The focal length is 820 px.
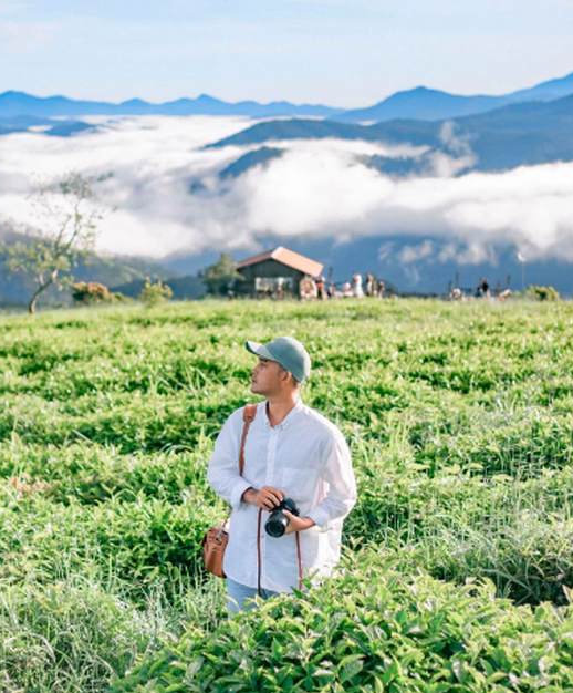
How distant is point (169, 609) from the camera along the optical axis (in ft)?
17.5

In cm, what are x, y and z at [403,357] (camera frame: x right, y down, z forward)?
(180, 16, 1268)

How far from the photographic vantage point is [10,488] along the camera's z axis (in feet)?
24.8

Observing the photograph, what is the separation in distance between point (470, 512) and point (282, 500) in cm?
314

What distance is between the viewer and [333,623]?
3.63 meters

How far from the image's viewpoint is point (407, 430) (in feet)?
29.6

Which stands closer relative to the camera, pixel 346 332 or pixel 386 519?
pixel 386 519

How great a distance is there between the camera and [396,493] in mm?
7013

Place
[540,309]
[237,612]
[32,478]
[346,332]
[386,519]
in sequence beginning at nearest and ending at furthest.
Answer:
[237,612] → [386,519] → [32,478] → [346,332] → [540,309]

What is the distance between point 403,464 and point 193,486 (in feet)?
6.47

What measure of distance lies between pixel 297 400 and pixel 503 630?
149 centimetres

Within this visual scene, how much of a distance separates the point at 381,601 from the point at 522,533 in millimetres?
2327

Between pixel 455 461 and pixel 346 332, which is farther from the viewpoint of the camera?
pixel 346 332

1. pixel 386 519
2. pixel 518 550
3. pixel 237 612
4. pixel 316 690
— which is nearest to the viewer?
pixel 316 690

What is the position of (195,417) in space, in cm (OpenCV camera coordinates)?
(-110, 86, 985)

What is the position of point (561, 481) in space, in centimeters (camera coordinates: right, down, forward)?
(238, 116, 717)

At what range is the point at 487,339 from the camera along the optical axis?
14.2 metres

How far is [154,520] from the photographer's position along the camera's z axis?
663 centimetres

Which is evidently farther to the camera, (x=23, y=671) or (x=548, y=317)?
(x=548, y=317)

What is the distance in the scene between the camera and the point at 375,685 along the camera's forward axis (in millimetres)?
3347

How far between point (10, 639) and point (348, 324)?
516 inches

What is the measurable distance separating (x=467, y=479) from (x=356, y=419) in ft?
8.03

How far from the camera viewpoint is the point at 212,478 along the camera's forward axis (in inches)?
172
